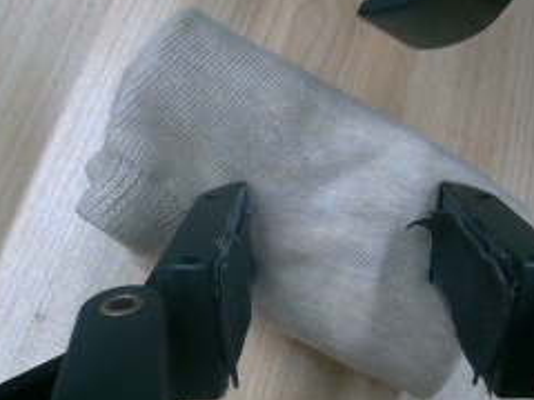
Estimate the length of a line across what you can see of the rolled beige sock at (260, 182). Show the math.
True size ≈ 7.0 cm
Edge pixels: (115, 102), (428, 276)
Apparent size = √((428 - 115)² + (276 - 102)²) = 358 px
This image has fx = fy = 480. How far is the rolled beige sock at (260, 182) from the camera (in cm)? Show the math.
Depth = focal length · true size / apparent size = 480 · 7.0 / 358 = 9.4 cm
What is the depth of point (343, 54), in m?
0.146
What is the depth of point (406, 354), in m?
0.103
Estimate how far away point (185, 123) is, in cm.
9.6
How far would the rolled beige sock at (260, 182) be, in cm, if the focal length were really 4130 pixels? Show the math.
Depth = focal length · true size / apparent size = 4130 · 7.0 / 358 = 80.8 cm
